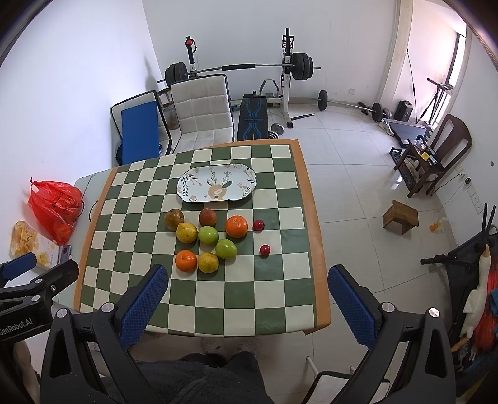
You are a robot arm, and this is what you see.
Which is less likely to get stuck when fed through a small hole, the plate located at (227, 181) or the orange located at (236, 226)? The orange.
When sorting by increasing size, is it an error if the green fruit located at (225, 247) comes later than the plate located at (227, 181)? Yes.
